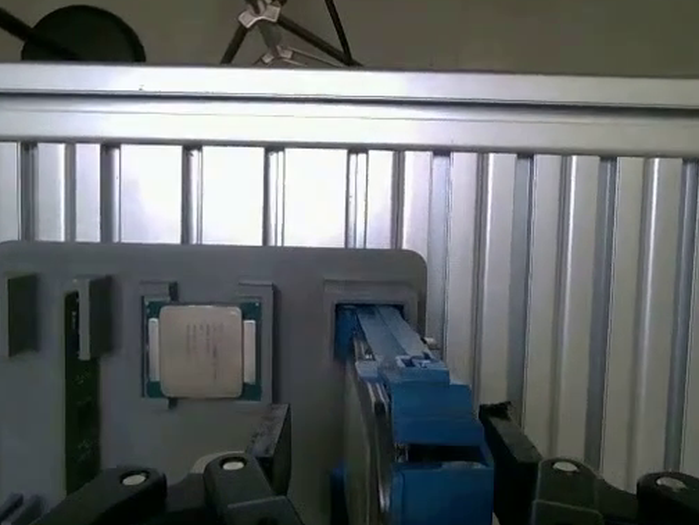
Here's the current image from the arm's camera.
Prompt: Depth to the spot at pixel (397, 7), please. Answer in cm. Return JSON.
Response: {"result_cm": 103.0}

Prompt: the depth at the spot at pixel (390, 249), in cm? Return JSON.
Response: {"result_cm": 25.9}

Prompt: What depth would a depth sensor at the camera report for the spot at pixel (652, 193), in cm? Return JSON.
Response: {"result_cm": 27.0}

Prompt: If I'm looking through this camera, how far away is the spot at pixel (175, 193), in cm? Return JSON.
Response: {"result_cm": 25.9}

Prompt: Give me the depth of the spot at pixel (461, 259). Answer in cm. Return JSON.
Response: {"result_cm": 26.7}

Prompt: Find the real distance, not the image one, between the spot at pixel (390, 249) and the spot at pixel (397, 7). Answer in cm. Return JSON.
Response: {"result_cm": 90.9}

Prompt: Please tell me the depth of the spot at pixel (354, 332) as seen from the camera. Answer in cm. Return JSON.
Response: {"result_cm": 23.1}

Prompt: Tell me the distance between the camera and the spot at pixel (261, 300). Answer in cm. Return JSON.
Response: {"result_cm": 24.9}

